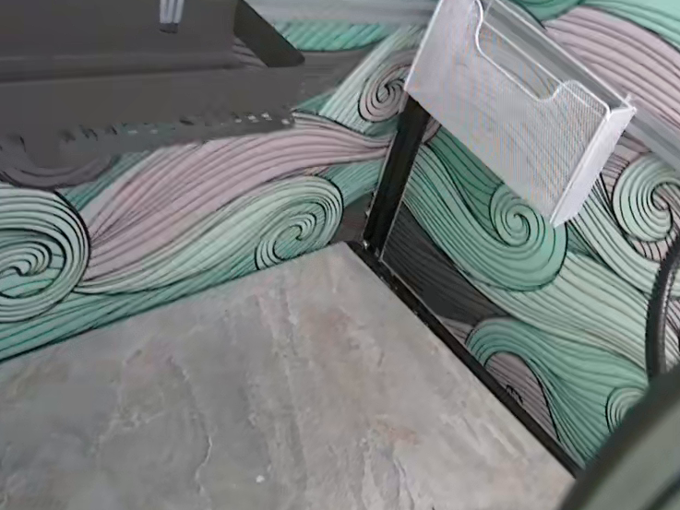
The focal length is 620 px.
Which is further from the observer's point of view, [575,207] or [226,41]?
[575,207]

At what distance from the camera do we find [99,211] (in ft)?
2.47

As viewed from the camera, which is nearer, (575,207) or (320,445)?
(575,207)

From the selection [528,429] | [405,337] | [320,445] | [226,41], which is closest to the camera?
[226,41]

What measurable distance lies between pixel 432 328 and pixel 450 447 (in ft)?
0.72

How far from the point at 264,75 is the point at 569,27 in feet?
1.31

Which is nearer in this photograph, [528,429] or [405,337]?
[528,429]

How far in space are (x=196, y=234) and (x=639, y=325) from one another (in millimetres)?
571

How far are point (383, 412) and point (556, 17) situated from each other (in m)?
0.51

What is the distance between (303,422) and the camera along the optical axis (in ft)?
2.55

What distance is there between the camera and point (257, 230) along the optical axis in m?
0.92

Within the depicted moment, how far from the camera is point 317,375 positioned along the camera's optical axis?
829mm

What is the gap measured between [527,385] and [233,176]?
0.49m

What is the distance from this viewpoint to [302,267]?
3.158ft

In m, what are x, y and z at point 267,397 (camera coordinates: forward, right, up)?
(0.795, -0.074, -0.155)

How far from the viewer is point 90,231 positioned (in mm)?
764

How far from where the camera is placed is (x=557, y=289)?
0.82 metres

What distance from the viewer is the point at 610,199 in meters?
0.72

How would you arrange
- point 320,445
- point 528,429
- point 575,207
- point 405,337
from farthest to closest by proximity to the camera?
point 405,337
point 528,429
point 320,445
point 575,207

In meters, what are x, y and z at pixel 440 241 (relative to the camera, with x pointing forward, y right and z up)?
(0.975, 0.162, 0.019)

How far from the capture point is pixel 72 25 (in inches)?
22.10

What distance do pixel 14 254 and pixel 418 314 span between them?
51.1cm

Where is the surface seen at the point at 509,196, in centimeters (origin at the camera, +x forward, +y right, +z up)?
(85.1, 24.0, 7.6)
